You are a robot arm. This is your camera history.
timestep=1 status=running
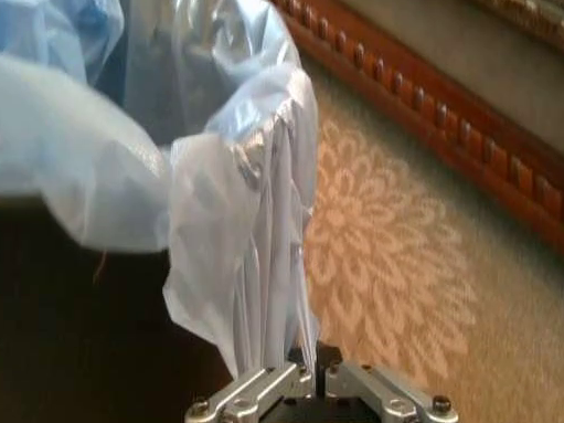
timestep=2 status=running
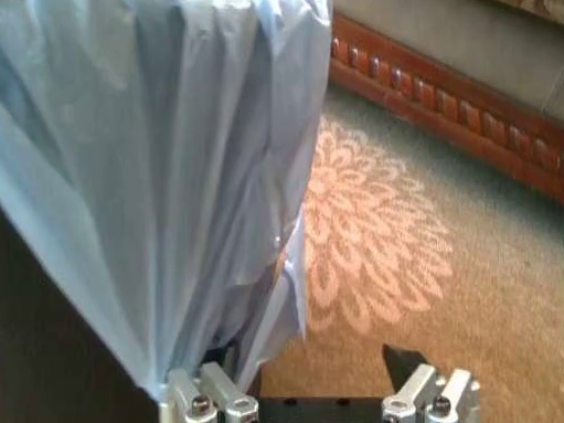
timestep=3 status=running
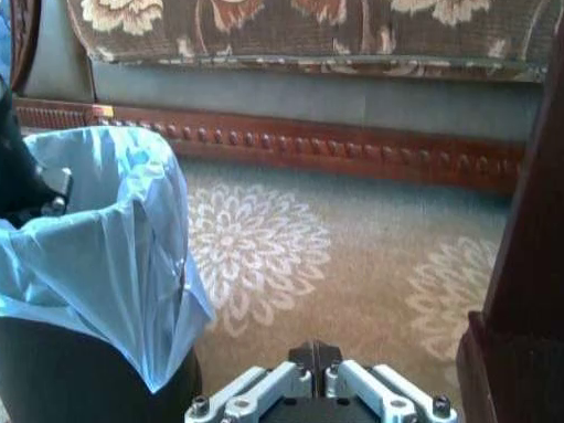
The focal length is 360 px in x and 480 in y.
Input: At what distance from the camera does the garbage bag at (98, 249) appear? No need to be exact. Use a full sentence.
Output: The camera is separated from the garbage bag at (98, 249) by 313 millimeters.
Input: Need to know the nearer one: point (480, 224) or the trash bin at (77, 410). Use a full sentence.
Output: Looking at point (480, 224) and the trash bin at (77, 410), the camera sits closer to the trash bin at (77, 410).
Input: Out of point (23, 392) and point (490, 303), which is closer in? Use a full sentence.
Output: Between point (23, 392) and point (490, 303), the one more in the foreground is point (23, 392).
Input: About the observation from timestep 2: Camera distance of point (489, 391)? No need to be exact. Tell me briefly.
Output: The photo places point (489, 391) at a depth of 390 millimeters.
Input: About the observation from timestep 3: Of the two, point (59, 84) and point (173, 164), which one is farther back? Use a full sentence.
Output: Of point (59, 84) and point (173, 164), the camera is farther from point (59, 84).
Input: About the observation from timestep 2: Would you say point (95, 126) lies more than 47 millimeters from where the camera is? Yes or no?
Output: Yes
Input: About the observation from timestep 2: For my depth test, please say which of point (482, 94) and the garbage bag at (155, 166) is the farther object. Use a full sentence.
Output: Of point (482, 94) and the garbage bag at (155, 166), the more remote from the camera is point (482, 94).
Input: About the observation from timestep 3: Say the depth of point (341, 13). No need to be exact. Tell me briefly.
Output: The distance from the camera to point (341, 13) is 654 millimeters.
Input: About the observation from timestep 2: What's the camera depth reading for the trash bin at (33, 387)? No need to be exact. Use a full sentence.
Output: The trash bin at (33, 387) appears at a camera distance of 183 millimeters.
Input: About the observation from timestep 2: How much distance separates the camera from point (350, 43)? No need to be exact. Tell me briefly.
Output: Looking through the camera, point (350, 43) is about 641 millimeters away.
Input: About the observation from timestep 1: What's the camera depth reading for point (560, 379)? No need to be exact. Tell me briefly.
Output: The depth of point (560, 379) is 457 millimeters.
